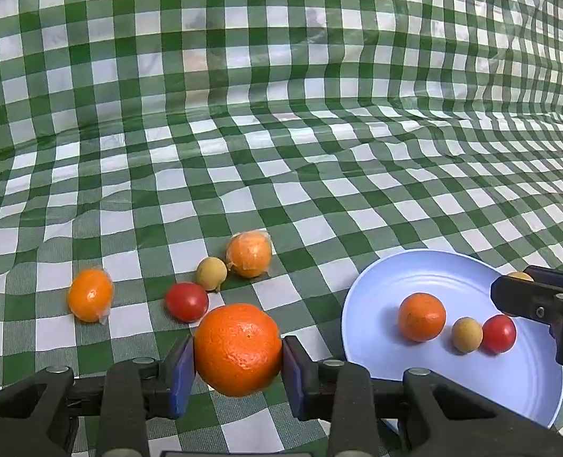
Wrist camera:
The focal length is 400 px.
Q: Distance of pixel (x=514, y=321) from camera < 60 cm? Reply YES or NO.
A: YES
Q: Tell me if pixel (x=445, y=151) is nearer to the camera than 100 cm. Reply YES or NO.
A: YES
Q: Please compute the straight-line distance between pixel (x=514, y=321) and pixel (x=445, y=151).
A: Approx. 31.9 cm
